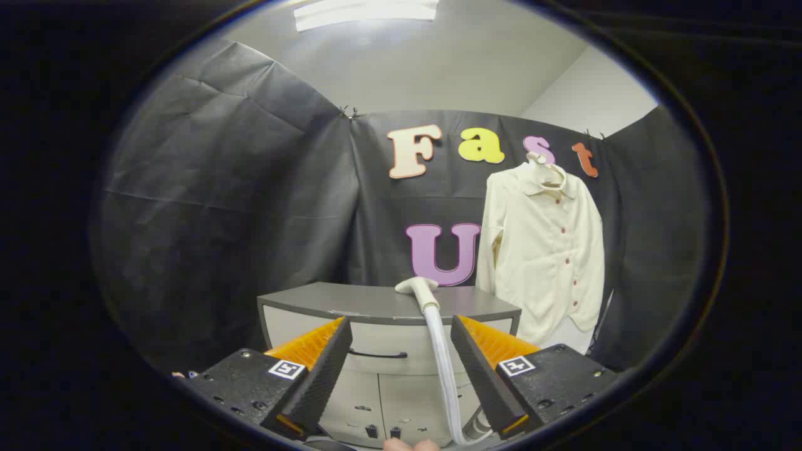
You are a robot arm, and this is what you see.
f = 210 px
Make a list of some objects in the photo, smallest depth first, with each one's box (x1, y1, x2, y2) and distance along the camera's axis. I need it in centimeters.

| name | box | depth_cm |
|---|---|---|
| cream button-up shirt | [476, 159, 605, 345] | 44.8 |
| purple letter U | [406, 224, 481, 286] | 84.6 |
| purple letter s | [523, 136, 556, 164] | 86.8 |
| yellow letter a | [458, 128, 505, 163] | 88.2 |

